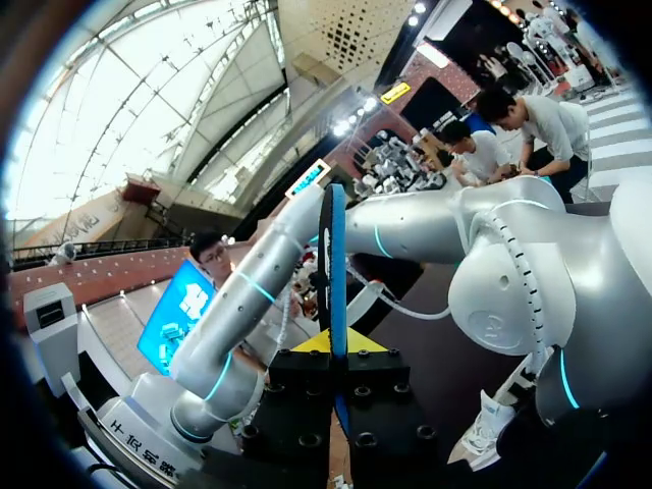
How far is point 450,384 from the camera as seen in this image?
1.364 ft

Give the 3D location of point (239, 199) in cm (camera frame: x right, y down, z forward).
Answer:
(-351.2, -180.4, 678.5)

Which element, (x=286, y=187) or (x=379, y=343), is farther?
(x=286, y=187)

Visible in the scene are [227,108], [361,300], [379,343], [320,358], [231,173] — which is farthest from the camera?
[231,173]

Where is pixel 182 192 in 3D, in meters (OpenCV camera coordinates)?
(-4.353, -1.623, 4.605)

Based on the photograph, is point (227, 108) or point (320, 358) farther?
point (227, 108)

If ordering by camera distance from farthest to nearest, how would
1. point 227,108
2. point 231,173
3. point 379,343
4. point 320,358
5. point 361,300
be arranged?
point 231,173 > point 227,108 > point 361,300 > point 379,343 > point 320,358

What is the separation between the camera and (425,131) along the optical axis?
458.8 cm

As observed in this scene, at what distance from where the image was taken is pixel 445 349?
1.727ft

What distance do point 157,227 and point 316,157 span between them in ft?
18.279

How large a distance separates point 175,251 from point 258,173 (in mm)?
3894

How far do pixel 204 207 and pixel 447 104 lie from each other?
799.2 centimetres

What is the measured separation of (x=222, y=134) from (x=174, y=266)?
3.762m

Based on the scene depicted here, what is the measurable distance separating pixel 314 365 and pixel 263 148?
24.570 ft

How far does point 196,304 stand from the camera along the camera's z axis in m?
1.219

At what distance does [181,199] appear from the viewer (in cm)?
470.3

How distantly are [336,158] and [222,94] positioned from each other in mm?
4167

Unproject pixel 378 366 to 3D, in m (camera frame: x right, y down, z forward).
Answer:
(0.014, 0.043, 0.071)

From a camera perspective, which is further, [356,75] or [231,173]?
[231,173]

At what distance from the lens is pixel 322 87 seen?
5066 millimetres

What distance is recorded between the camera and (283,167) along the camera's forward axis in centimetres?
714.9

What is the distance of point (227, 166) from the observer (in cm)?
562.7

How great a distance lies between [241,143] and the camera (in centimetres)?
539.9
